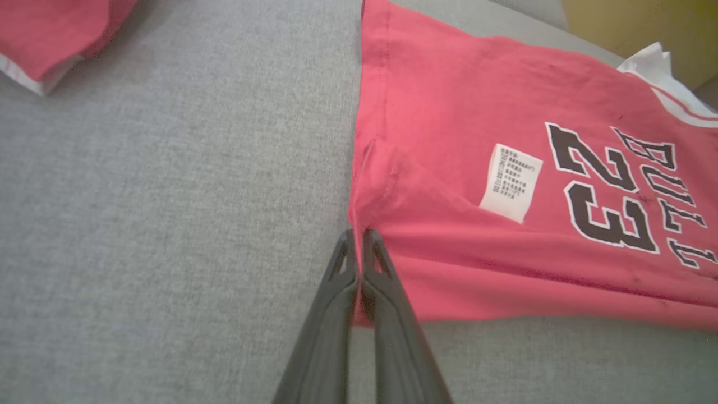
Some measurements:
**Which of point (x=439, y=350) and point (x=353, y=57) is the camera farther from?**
point (x=353, y=57)

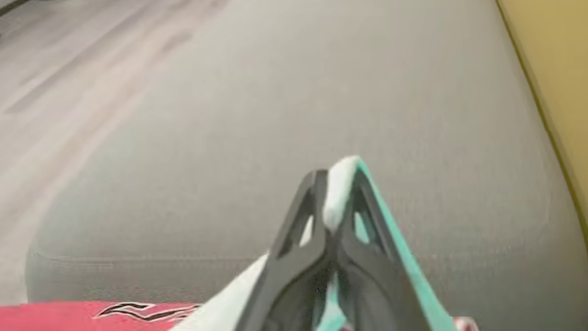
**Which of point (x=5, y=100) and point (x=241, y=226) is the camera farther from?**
point (x=5, y=100)

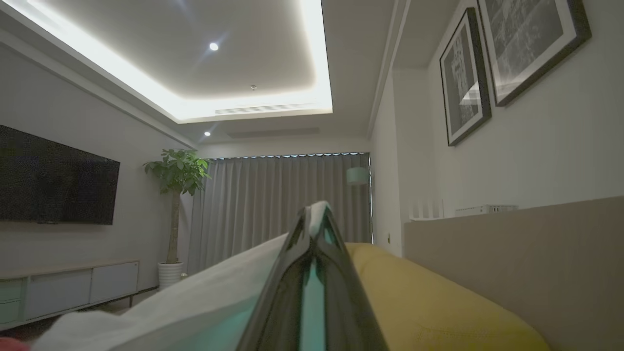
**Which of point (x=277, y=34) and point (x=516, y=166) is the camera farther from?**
point (x=277, y=34)

